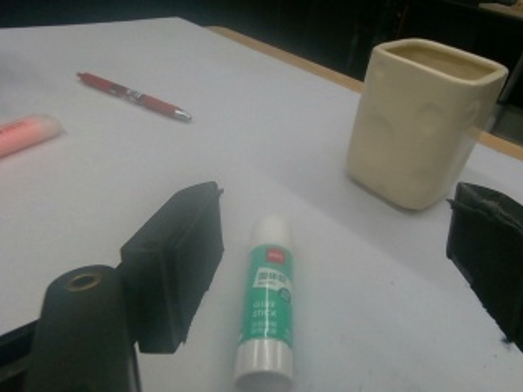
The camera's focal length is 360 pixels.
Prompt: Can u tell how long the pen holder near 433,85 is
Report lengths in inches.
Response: 5.2

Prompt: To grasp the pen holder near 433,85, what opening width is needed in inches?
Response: 3.6

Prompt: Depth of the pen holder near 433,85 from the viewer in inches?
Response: 8.8

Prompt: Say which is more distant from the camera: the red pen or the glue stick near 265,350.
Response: red pen

